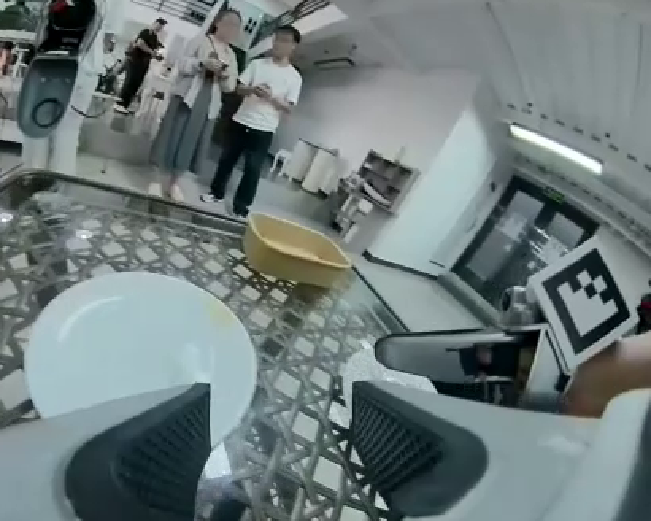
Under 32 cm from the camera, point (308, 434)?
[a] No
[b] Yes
b
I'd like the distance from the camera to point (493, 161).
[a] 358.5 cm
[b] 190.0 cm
a
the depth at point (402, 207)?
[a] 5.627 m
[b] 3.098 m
b
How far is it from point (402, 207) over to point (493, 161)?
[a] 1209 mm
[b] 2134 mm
b
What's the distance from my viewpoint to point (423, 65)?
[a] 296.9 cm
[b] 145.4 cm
a
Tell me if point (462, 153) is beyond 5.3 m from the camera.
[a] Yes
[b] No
b
